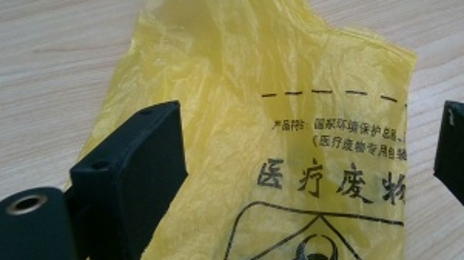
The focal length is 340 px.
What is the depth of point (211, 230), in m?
0.145
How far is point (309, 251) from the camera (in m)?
0.137
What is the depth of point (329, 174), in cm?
14.5
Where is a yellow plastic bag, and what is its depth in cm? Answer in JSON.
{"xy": [259, 79], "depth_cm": 18.7}
